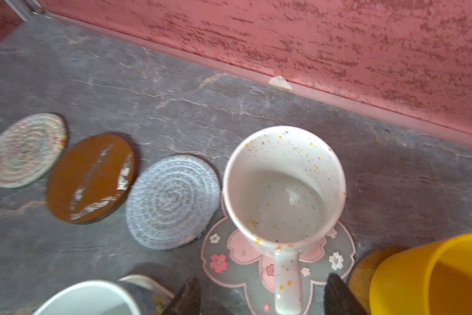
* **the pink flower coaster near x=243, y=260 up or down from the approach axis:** down
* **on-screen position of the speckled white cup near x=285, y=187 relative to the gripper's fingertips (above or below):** above
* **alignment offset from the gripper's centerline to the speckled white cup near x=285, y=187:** right: 3cm, down: 6cm
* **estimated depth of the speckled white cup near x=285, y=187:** 27cm
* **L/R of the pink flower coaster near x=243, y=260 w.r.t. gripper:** left
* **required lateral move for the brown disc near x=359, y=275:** right
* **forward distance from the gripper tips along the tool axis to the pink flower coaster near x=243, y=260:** 11cm
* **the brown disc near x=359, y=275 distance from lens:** 22cm
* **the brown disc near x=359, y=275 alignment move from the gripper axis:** right: 9cm, down: 10cm
